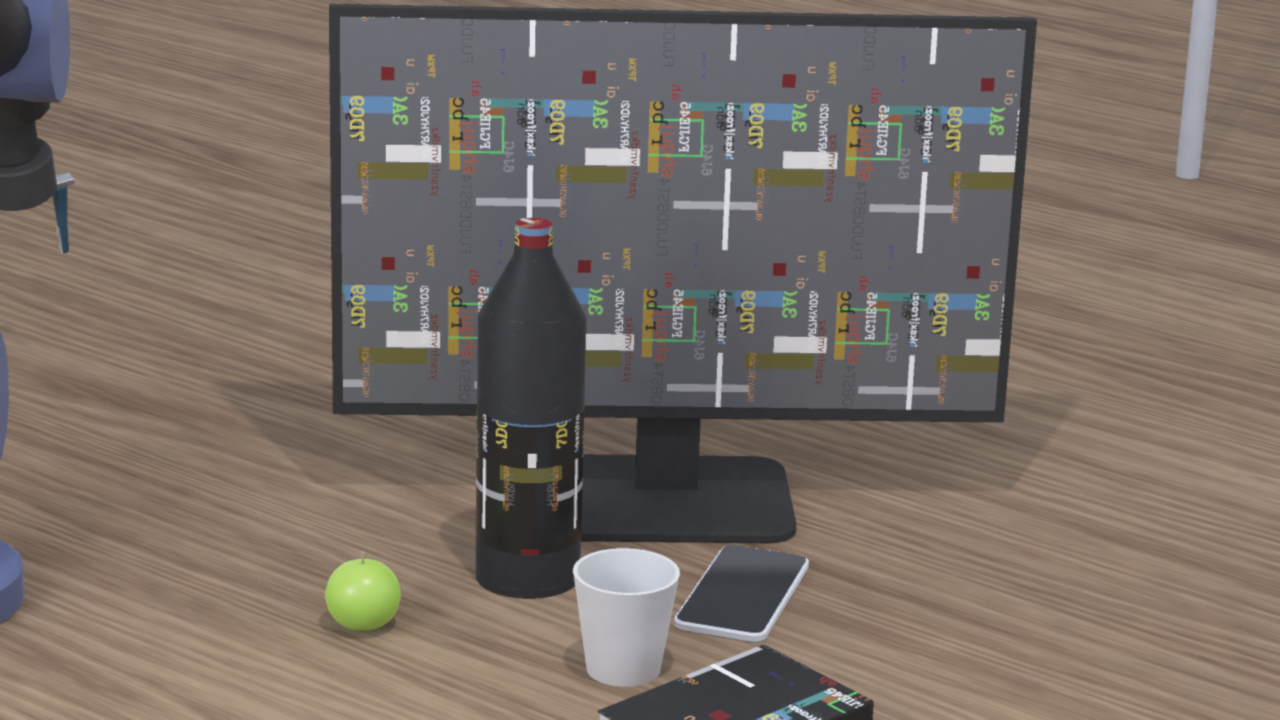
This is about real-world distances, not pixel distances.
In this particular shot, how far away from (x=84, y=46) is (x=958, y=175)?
5.879 feet

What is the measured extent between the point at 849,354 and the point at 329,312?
0.690m

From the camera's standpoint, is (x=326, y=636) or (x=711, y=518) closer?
(x=326, y=636)

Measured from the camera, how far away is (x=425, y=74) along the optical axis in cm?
239.4

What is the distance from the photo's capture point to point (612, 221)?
8.031 feet

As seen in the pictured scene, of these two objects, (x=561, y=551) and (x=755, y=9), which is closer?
(x=561, y=551)

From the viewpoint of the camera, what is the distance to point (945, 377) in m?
2.513

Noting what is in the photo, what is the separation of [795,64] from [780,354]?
261 millimetres

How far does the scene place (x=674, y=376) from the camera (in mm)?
2502

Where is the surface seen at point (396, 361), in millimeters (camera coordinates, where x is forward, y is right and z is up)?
(2487, -211, -1)

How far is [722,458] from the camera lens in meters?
2.622

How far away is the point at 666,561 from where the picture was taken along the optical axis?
224.3 centimetres

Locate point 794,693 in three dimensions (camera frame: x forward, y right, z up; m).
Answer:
(2.150, 0.116, -0.250)

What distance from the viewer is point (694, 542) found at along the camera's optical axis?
2.475 metres

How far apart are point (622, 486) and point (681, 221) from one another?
0.850ft

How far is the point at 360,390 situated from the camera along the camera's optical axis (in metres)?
2.496

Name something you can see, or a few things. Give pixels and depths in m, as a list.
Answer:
- phone (742,593): 2.366 m
- monitor (684,225): 2.452 m

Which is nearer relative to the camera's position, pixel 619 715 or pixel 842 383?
pixel 619 715
